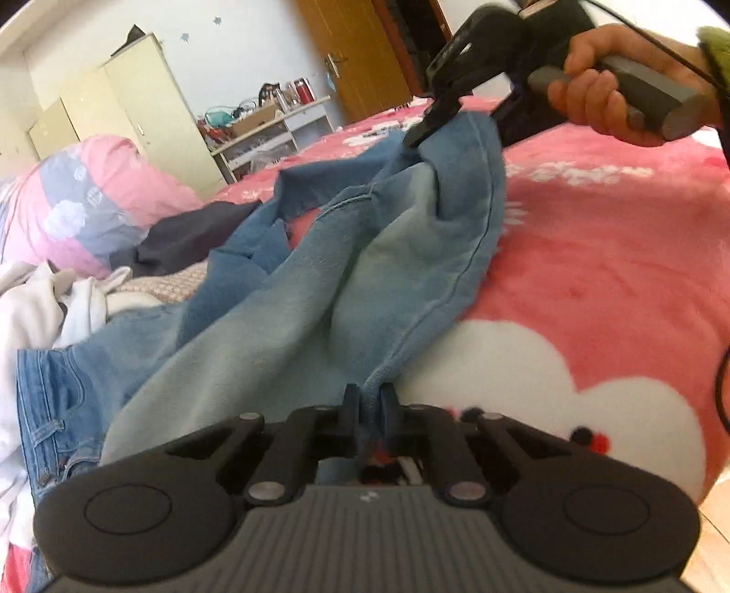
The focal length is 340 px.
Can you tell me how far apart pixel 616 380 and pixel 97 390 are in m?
0.431

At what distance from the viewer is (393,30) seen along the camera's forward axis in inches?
82.75

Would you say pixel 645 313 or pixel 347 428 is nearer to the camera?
pixel 347 428

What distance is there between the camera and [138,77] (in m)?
1.391

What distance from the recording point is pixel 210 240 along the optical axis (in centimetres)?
54.9

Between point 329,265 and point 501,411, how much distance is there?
0.129 metres

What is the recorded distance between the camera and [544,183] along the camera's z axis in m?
0.314

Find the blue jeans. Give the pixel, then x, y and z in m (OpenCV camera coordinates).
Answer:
[320,292], at (-0.027, -0.011, 0.194)

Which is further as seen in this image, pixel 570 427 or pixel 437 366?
pixel 437 366

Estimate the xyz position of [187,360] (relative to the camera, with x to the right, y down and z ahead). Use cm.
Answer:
(-9.0, 2.4, 15.4)

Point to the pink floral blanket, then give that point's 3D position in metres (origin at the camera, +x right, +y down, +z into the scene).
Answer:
[616,256], at (0.176, -0.039, 0.192)

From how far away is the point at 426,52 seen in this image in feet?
8.033

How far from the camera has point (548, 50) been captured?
16.9cm

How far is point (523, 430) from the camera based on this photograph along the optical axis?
0.084 metres

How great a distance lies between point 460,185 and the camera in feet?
0.742

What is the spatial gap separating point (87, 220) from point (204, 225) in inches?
14.70

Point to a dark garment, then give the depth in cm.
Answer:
(192, 237), 53.4 cm

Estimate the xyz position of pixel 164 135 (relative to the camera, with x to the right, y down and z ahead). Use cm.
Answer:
(-126.3, -110.1, 165.8)

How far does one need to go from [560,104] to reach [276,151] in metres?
2.086

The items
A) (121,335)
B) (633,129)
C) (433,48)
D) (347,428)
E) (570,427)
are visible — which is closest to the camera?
(347,428)
